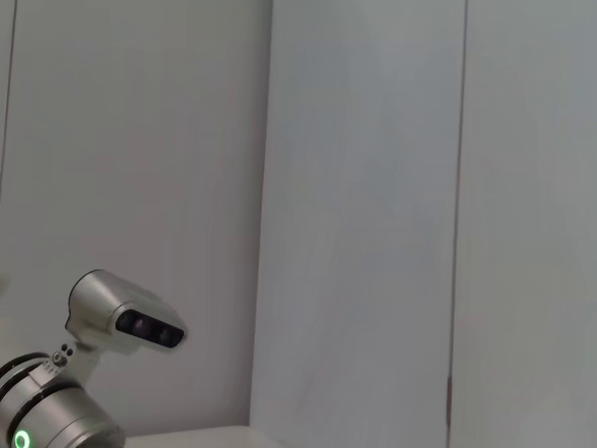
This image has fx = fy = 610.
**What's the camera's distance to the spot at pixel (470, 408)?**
61.2 centimetres

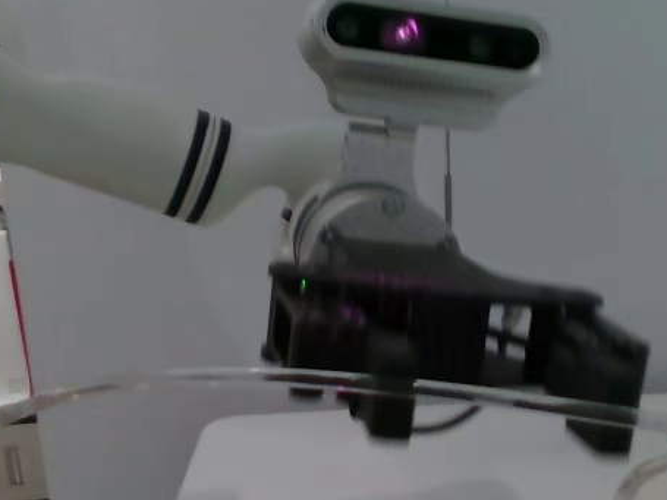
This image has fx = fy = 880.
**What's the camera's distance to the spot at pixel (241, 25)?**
73.8 centimetres

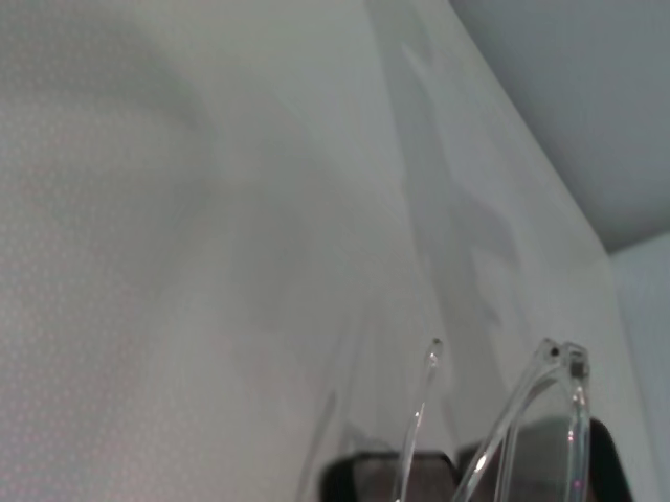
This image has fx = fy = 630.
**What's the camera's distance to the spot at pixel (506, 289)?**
43.8 centimetres

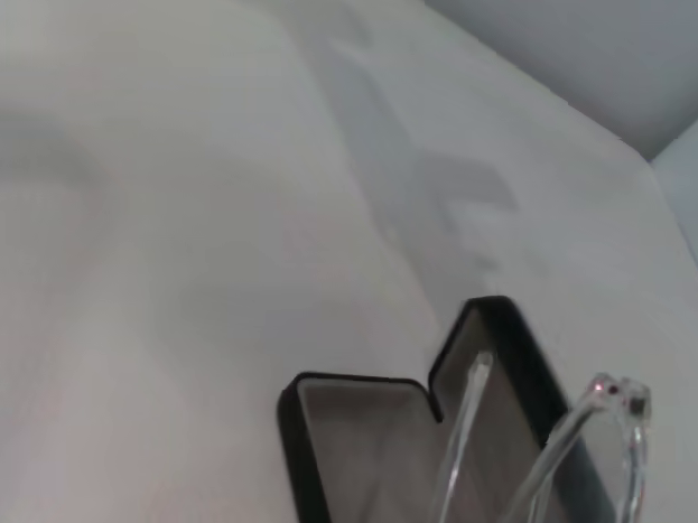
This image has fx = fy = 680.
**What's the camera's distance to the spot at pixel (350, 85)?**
47.9 centimetres

